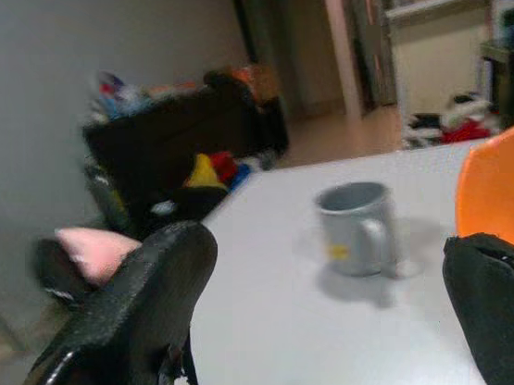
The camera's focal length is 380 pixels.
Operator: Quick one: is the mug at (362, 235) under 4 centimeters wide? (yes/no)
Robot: No.
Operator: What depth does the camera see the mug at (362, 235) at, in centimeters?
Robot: It's roughly 38.6 centimeters from the lens.
